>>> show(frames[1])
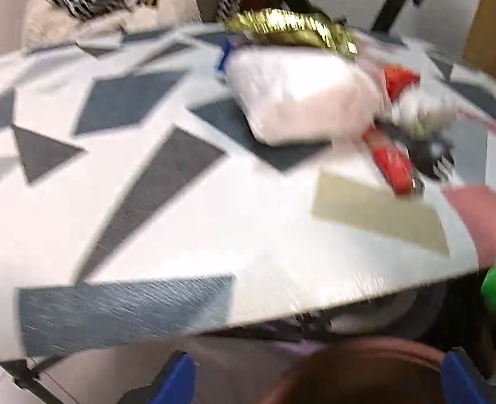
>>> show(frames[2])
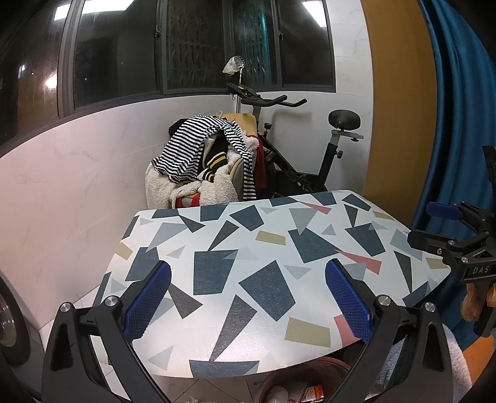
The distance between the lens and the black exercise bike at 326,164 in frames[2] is one thousand one hundred two millimetres.
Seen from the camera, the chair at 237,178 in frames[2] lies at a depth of eight hundred sixty-one millimetres.
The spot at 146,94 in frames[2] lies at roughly one thousand thirty-nine millimetres from the camera.
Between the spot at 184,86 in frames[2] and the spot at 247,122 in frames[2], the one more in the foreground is the spot at 247,122 in frames[2].
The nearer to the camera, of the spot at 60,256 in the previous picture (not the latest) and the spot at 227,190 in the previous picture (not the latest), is the spot at 60,256 in the previous picture (not the latest).
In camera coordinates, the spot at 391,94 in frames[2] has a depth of four hundred ninety-two millimetres.
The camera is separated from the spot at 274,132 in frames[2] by one thousand five hundred eight millimetres.
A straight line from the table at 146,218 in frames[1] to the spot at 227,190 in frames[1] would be fifty-three millimetres long.
